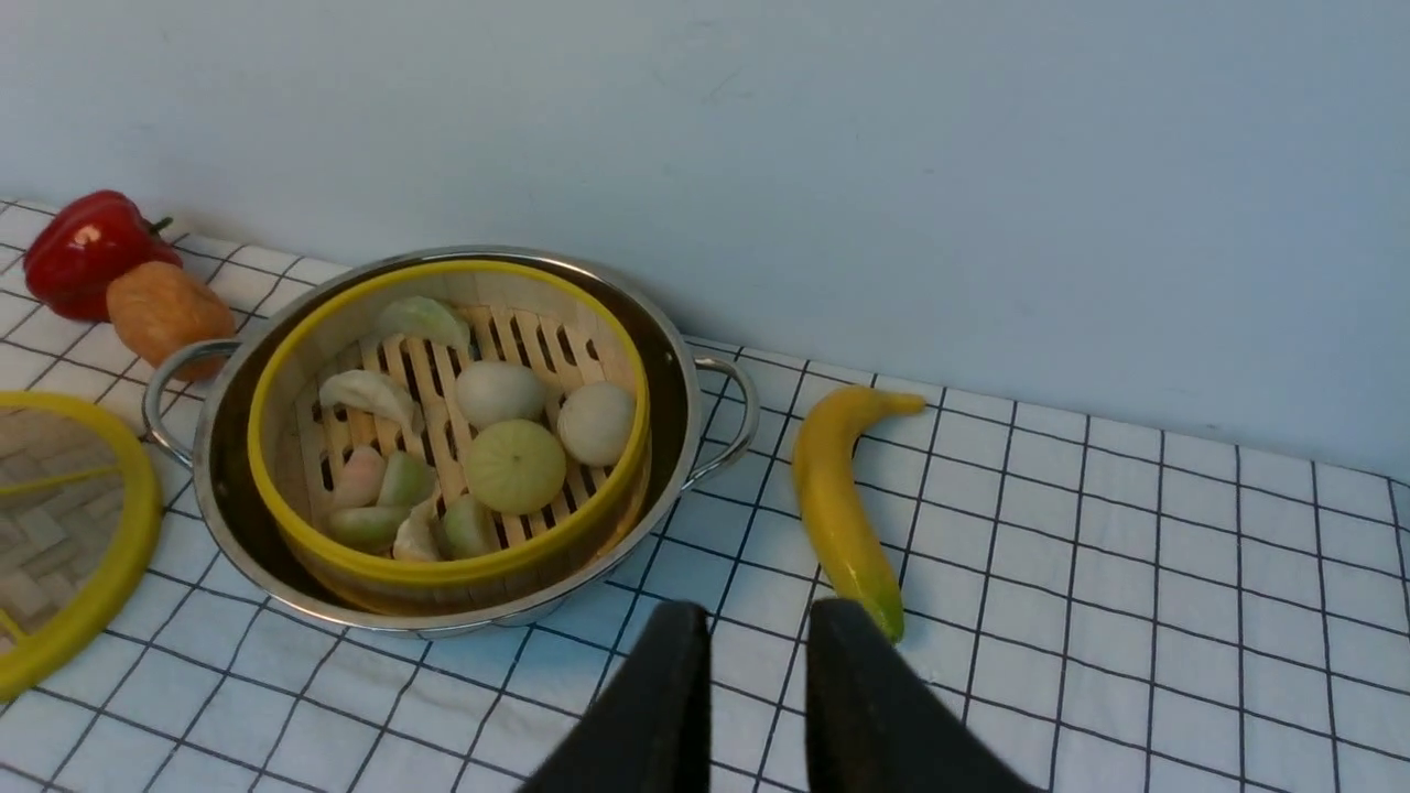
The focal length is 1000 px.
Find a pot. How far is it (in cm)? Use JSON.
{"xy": [237, 516], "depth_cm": 52.5}
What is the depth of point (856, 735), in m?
0.087
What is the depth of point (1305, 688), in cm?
55.4
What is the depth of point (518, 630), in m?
0.562
